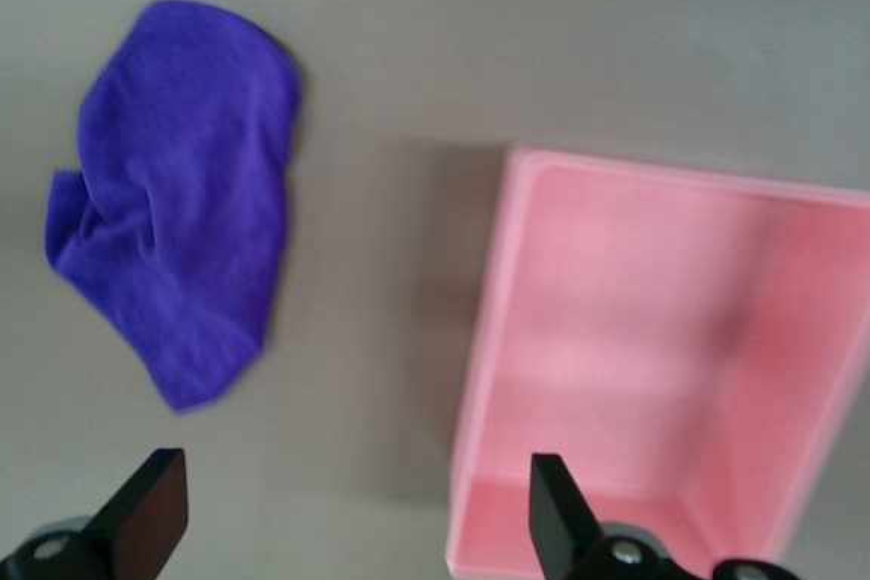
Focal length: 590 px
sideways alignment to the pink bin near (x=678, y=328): Right: 237 mm
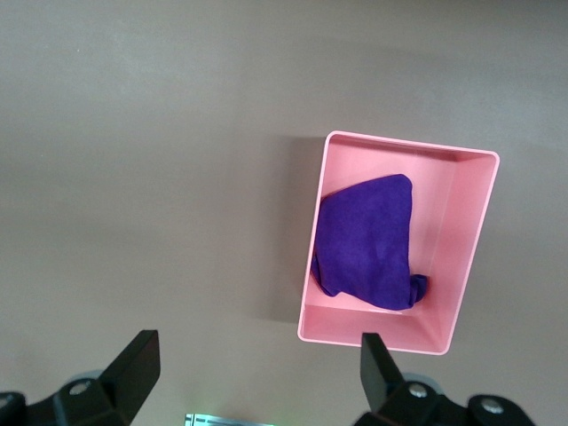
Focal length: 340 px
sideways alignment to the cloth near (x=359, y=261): Right: 138 mm
